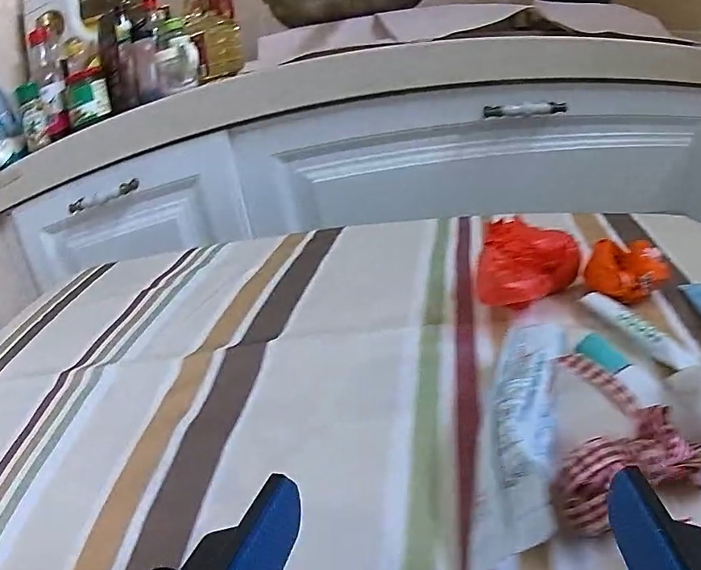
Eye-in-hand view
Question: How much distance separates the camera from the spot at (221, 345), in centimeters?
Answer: 33.2 centimeters

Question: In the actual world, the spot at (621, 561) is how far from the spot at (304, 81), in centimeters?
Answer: 59.8 centimeters

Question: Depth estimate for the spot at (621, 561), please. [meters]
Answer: 0.132 meters

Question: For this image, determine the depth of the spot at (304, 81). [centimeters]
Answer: 59.0 centimeters

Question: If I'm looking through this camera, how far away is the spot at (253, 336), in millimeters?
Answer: 335 millimeters

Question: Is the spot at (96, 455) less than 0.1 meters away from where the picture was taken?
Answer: no

